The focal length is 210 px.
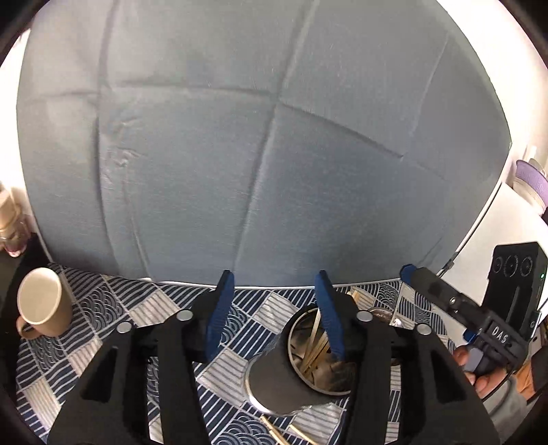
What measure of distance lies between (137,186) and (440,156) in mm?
470

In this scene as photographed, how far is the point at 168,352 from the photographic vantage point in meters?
0.06

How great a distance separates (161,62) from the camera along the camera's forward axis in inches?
5.31

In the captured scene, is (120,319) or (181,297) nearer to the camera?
(120,319)

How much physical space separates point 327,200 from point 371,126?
0.386ft

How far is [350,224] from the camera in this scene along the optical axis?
1.061 ft

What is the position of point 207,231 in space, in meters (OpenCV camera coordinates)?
(-0.087, 0.012, 0.274)

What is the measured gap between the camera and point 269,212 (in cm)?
27.4

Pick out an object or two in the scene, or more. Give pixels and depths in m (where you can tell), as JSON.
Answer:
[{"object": "metal utensil holder", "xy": [291, 373], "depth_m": 0.138}, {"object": "tan mug", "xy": [40, 308]}]

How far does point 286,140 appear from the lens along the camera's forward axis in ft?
0.71

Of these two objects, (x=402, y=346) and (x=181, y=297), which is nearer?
(x=402, y=346)

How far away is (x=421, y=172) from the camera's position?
287mm

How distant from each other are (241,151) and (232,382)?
0.31 m

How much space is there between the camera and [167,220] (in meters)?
0.25

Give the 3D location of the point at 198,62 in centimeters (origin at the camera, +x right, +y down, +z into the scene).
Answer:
(-7.0, -15.0, 14.6)

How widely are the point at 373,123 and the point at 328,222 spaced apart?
0.519 ft

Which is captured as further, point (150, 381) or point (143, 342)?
point (150, 381)

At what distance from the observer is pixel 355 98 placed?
198 mm
